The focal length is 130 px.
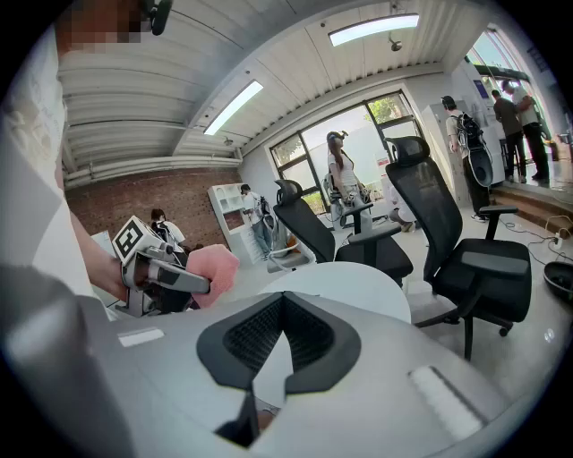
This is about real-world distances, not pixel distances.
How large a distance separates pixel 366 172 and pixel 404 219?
1416 millimetres

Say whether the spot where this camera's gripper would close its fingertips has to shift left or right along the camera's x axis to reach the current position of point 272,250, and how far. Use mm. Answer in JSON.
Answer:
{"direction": "left", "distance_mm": 136}

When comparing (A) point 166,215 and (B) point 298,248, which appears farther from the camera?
(A) point 166,215

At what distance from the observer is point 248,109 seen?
2.020 m

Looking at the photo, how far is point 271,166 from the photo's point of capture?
3.254 meters

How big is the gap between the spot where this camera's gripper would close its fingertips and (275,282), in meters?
0.482

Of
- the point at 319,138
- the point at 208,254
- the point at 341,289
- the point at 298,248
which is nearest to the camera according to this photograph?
the point at 208,254

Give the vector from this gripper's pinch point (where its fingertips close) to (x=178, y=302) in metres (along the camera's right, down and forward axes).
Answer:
(-0.172, 0.074, 0.066)

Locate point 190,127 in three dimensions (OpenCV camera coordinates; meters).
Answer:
(-1.539, -1.593, 1.607)

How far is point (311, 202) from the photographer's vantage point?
3339 mm

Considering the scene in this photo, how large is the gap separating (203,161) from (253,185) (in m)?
1.461

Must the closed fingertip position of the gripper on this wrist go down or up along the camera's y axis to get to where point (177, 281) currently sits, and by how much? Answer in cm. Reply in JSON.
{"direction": "down", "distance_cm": 2.7}

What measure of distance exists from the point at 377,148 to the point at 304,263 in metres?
2.726

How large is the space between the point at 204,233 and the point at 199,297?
3155 millimetres

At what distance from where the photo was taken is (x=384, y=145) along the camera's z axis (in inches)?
82.59

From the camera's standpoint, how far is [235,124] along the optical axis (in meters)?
2.338

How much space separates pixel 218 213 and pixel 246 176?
4.575 feet

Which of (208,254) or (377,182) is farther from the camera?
(377,182)

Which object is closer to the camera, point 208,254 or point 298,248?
point 208,254

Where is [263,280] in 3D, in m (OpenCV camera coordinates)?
(-0.380, 0.915, 2.180)

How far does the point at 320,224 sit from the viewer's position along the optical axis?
3.522 ft

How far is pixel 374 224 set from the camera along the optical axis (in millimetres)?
2265

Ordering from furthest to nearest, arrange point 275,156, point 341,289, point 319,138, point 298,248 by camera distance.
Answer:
point 275,156 > point 319,138 > point 298,248 > point 341,289

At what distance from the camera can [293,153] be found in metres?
3.177

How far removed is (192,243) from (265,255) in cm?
169.6

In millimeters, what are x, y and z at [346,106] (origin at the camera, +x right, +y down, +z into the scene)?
(1292, -2548, 2171)

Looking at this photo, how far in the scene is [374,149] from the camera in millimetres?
2251
